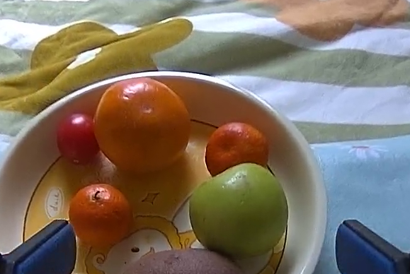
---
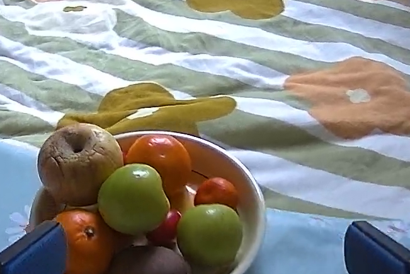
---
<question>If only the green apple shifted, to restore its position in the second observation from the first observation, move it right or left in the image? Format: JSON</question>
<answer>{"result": "left"}</answer>
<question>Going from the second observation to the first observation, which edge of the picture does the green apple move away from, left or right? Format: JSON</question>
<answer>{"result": "left"}</answer>
